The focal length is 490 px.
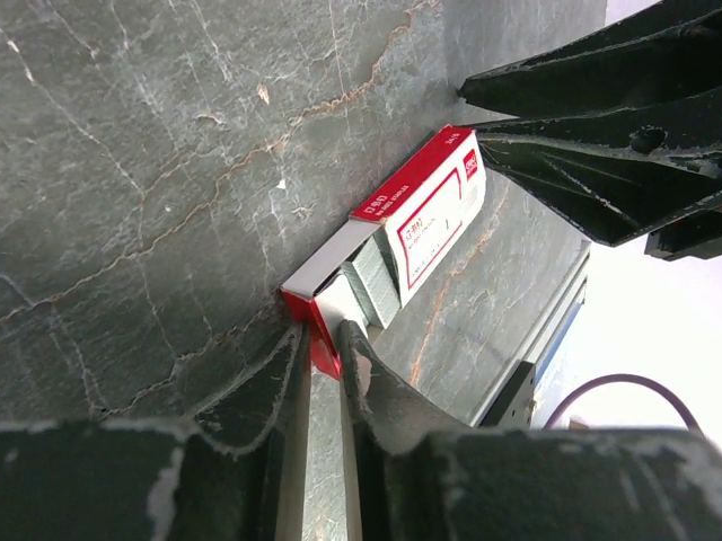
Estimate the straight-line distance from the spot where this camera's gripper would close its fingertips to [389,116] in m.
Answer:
0.080

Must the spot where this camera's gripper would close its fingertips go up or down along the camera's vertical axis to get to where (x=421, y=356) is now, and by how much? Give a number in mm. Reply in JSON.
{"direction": "down", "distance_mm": 22}

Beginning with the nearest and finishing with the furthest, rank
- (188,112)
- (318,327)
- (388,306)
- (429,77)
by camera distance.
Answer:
(188,112) → (318,327) → (388,306) → (429,77)

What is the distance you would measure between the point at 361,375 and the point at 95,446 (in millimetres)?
70

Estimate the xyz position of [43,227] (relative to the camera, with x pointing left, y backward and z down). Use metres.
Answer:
(0.058, -0.085, -0.008)

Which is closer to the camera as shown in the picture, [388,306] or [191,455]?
[191,455]

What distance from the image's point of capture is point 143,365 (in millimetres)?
108

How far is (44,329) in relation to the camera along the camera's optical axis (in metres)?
0.089

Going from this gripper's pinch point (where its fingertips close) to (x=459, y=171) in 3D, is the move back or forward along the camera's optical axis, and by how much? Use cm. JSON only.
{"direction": "forward", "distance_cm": 3.6}

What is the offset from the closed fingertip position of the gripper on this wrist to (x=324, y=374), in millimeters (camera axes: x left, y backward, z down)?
(1, -20, 17)

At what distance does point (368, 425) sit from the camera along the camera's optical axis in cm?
7.4

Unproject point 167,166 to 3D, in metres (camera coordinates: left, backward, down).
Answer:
(0.042, -0.104, -0.023)

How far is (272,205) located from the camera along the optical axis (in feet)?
0.436

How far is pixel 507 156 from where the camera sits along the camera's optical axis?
0.650 ft

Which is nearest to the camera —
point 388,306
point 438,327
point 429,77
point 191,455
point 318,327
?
point 191,455

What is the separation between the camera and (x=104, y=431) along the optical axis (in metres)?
0.033

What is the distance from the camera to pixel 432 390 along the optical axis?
0.251m

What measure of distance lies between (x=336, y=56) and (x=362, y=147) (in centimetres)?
3.0

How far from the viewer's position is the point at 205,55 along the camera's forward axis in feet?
0.351

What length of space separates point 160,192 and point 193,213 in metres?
0.010

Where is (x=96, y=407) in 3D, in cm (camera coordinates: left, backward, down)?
(5.7, -10.0, 2.9)

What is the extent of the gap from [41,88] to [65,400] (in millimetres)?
60

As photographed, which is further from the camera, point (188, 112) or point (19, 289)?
point (188, 112)

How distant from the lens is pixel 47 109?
3.24 inches

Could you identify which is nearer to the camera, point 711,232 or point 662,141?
point 662,141

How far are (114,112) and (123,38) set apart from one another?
1.4cm
